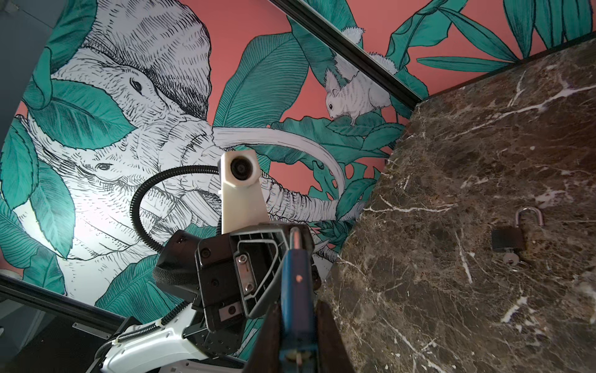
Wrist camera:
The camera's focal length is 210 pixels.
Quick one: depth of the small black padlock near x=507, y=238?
28.1 centimeters
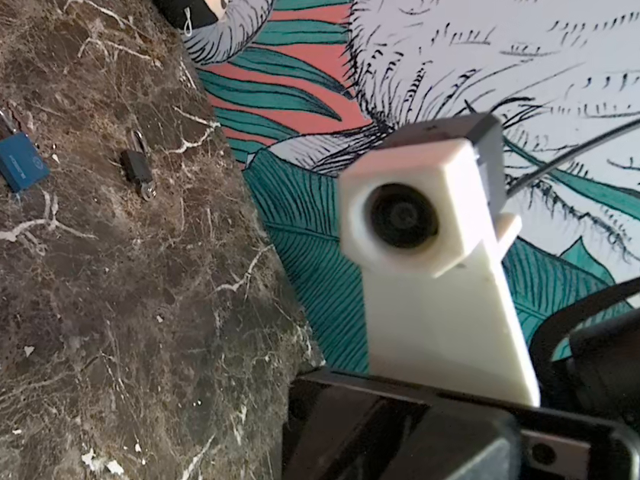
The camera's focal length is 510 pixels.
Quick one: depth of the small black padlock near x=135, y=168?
47.5 centimeters
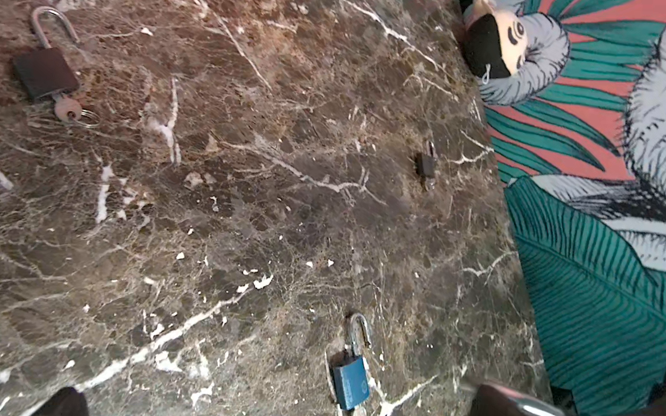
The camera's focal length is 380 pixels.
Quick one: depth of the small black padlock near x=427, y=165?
54.8 centimeters
